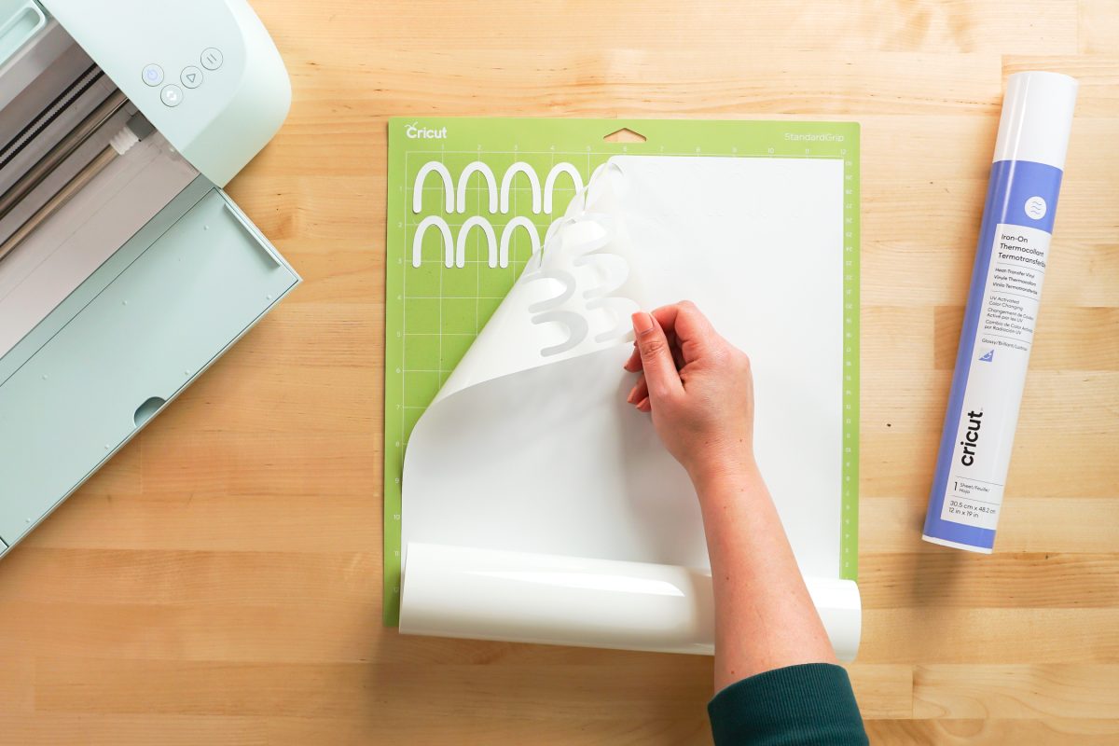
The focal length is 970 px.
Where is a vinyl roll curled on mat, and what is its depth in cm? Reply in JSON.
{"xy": [594, 462], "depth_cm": 66.5}
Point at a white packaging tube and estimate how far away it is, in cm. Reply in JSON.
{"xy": [1001, 311], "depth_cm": 65.1}
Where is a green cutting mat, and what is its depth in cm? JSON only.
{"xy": [477, 287], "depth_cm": 67.6}
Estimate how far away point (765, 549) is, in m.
0.60
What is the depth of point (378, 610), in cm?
66.9
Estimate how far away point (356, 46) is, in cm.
67.5
